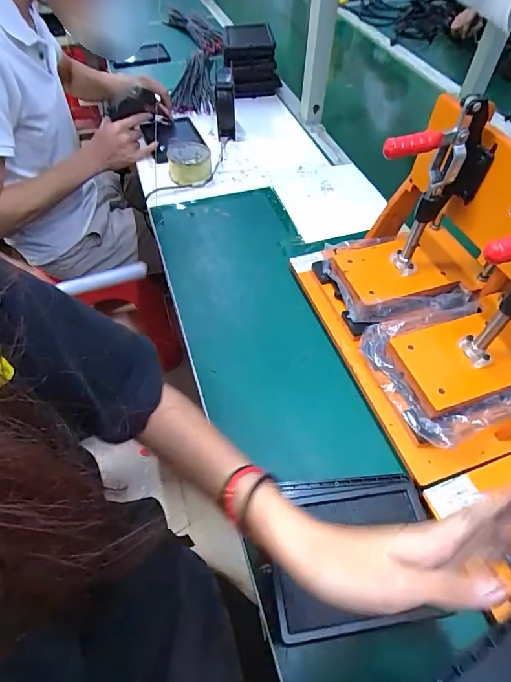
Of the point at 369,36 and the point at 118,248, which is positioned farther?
the point at 369,36

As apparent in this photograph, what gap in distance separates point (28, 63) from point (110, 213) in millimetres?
346

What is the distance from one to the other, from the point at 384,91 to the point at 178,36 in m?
1.134

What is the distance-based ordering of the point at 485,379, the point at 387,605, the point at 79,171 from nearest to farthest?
the point at 387,605 → the point at 485,379 → the point at 79,171

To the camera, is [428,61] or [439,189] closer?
[439,189]

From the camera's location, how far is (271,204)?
76.1 centimetres

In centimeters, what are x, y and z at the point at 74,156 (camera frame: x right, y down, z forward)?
(-37.2, -38.0, 81.0)

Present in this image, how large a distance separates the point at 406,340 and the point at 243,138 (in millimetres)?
688

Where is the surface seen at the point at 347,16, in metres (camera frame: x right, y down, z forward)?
(0.357, -1.256, 1.524)

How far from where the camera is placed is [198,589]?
531 millimetres

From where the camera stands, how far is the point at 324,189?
0.785 m

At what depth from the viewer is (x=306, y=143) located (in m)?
0.912

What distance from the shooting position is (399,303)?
53.5 cm

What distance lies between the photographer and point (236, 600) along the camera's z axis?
1.828ft

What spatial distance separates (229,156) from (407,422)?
26.77 inches

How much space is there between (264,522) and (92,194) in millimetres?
920

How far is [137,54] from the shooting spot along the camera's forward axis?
1.264 meters

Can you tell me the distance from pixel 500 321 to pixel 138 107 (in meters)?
0.796

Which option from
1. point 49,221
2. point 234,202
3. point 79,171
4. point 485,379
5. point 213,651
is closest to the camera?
point 485,379

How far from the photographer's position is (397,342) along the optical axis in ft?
1.592

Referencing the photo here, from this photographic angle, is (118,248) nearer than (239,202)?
No

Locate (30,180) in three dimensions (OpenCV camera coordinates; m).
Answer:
(-0.457, -0.325, 0.798)

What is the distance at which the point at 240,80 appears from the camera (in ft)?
3.267
